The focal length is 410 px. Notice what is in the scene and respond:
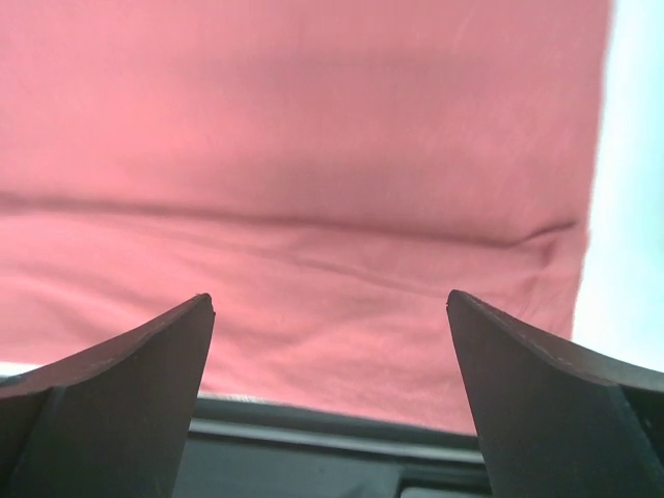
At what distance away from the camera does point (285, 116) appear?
0.784 ft

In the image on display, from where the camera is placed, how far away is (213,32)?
0.234 metres

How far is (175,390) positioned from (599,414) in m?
0.101

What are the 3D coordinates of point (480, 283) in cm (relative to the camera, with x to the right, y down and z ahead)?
(9.1, 2.0, 24.7)

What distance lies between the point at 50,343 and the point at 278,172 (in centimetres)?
22.0

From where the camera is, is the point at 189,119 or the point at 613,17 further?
the point at 189,119

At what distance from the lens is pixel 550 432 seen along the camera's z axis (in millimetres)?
80

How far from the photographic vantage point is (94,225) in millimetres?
270

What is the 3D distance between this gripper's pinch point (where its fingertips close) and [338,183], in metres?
0.110

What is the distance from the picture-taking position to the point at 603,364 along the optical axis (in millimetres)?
77

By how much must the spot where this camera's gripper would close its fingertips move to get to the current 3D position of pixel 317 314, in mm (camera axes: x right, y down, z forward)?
(-9, 24, 117)

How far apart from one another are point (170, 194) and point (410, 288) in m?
0.164

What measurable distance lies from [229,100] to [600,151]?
213mm

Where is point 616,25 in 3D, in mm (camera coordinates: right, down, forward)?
(144, -114, 203)

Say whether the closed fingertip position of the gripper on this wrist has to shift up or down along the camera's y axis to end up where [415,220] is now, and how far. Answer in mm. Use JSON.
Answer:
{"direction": "up", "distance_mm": 36}

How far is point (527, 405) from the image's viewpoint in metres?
0.089

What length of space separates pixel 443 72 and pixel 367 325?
6.20 inches

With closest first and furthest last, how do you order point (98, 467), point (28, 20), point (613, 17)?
point (98, 467), point (613, 17), point (28, 20)

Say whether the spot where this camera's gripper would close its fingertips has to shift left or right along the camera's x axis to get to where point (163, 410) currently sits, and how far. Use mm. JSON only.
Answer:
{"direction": "left", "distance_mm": 43}

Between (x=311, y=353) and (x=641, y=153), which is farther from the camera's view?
(x=311, y=353)

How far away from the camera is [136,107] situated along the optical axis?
24.9 centimetres

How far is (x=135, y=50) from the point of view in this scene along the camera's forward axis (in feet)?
0.791

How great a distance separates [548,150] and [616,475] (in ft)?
0.645

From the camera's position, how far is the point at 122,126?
0.827 feet

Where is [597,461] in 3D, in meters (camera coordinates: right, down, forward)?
(0.044, 0.035, 0.067)

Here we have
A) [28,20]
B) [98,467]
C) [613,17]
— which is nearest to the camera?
[98,467]
